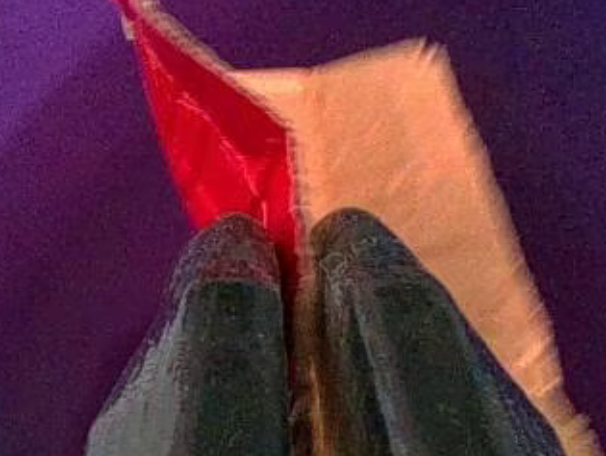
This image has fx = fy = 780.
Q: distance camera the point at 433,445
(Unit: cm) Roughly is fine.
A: Around 6 centimetres.
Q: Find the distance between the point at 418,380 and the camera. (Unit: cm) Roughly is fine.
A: Somewhere near 7 centimetres.
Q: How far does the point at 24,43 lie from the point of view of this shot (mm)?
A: Its depth is about 243 millimetres.
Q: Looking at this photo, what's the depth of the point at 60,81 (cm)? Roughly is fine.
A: Its depth is about 26 centimetres.
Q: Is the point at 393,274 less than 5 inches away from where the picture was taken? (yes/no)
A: Yes.
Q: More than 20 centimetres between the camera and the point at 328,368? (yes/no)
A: No.
